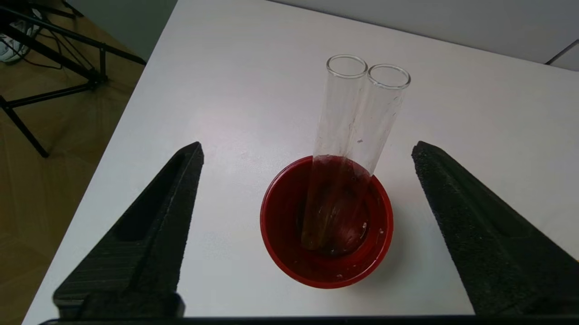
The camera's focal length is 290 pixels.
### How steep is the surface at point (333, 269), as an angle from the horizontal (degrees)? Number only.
83

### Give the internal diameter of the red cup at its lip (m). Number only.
0.07

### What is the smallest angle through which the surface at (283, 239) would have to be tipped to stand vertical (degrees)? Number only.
7

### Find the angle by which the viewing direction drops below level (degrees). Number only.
75

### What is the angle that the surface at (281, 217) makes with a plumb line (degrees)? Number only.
10

